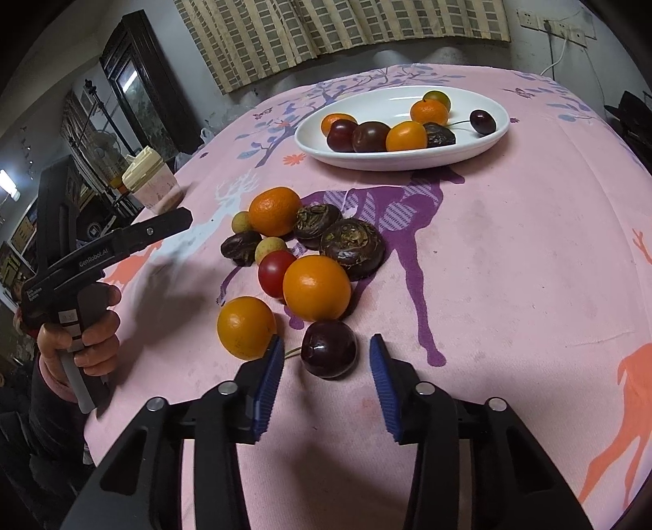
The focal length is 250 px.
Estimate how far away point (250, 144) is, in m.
0.406
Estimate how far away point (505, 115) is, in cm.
17.2
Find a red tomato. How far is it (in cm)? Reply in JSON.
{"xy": [277, 271], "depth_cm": 15.2}
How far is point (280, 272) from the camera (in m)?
0.151
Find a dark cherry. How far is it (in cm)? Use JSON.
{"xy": [329, 349], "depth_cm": 11.1}
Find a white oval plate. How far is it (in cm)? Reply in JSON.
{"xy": [408, 161], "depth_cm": 17.2}
